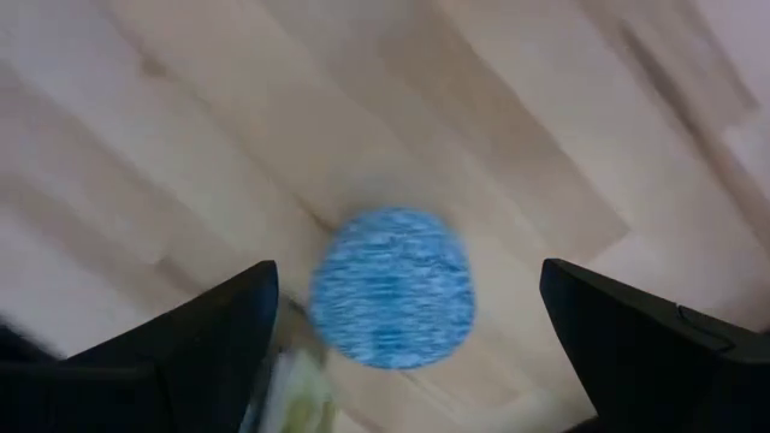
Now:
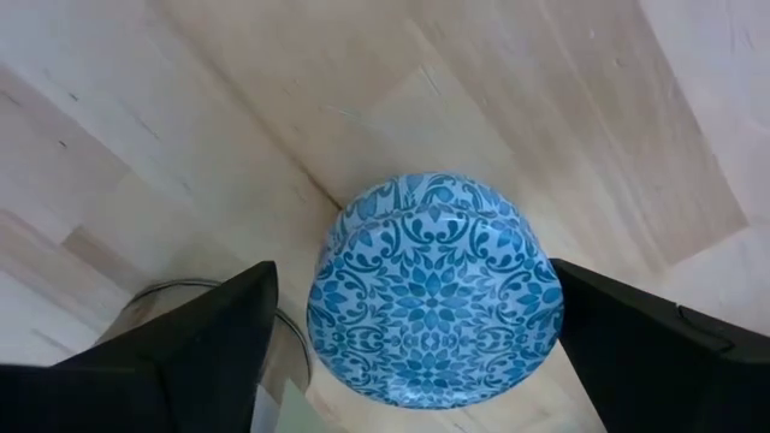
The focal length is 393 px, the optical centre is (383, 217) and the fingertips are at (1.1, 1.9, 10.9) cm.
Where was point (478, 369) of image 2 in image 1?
[421, 335]
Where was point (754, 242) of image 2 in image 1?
[641, 244]
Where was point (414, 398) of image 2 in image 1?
[382, 359]
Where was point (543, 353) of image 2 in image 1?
[465, 323]
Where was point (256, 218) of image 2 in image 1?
[275, 241]
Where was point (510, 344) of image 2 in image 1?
[439, 316]
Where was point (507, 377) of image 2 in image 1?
[443, 341]
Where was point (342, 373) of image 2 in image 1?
[332, 341]
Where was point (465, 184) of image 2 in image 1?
[408, 214]
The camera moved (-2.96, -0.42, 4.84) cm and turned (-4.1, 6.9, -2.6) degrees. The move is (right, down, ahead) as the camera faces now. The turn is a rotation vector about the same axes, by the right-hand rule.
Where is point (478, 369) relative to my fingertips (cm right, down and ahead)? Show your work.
In image 1: (421, 335)
Lens distortion: small
With the camera's turn undone = (421, 335) rotated by (4.1, -6.9, 2.6) degrees = (369, 305)
Parallax in x = 369 - 478 = -109 px
Pixels from centre = 369 - 383 = -14 px
Depth = (focal length × move right - pixels from centre × move ahead) / parallax = (393 × (-2.96) - (-14) × 4.84) / (-109) = (-1163.28 - (-67.76)) / (-109) = -1095.52 / (-109) = 10.1 cm
Right of the camera = (x - centre x) × depth / focal length = (478 - 383) × 10.1 / 393 = 2.4 cm
Down from the camera = (y - centre y) × depth / focal length = (369 - 217) × 10.1 / 393 = 3.9 cm
From the fingertips = (right, down, depth) - fingertips = (2.4, 3.9, 10.1) - (1.1, 1.9, 10.9) = (1.3, 2.0, -0.8) cm
Would closing now pinch that exact spot? maybe
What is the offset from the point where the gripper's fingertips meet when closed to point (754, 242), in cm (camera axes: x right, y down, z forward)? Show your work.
In image 1: (641, 244)
Lens distortion: small
With the camera's turn undone = (641, 244) rotated by (4.1, -6.9, 2.6) degrees = (577, 225)
Parallax in x = 577 - 754 = -177 px
Pixels from centre = 577 - 383 = 194 px
Depth = (focal length × move right - pixels from centre × move ahead) / parallax = (393 × (-2.96) - 194 × 4.84) / (-177) = (-1163.28 - 938.96) / (-177) = -2102.24 / (-177) = 11.9 cm
Right of the camera ≈ 11.4 cm
Down from the camera ≈ 0.8 cm
From the fingertips = (right, down, depth) - fingertips = (11.4, 0.8, 11.9) - (1.1, 1.9, 10.9) = (10.3, -1.1, 1.0) cm
Would closing now pinch that exact spot? no
